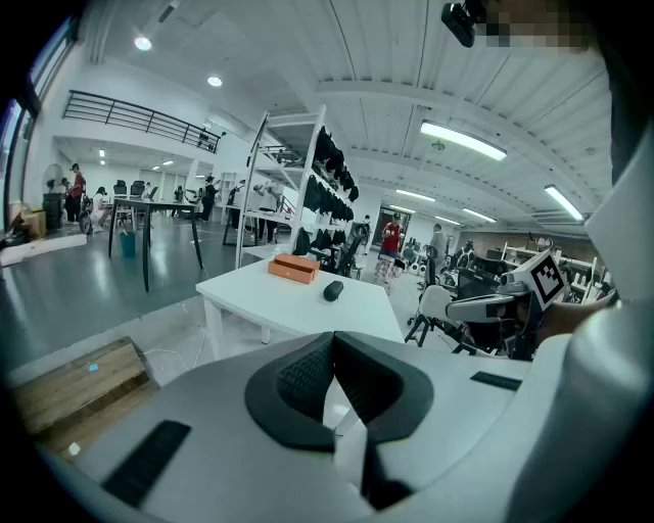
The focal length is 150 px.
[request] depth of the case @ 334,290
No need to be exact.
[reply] The case @ 334,290 sits about 26 in away.
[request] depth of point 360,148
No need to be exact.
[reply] Point 360,148 sits about 124 in away.
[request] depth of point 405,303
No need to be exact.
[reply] Point 405,303 sits about 104 in away.
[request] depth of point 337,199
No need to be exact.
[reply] Point 337,199 sits about 71 in away.
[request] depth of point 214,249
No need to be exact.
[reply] Point 214,249 sits about 88 in away.
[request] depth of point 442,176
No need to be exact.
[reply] Point 442,176 sits about 109 in away.
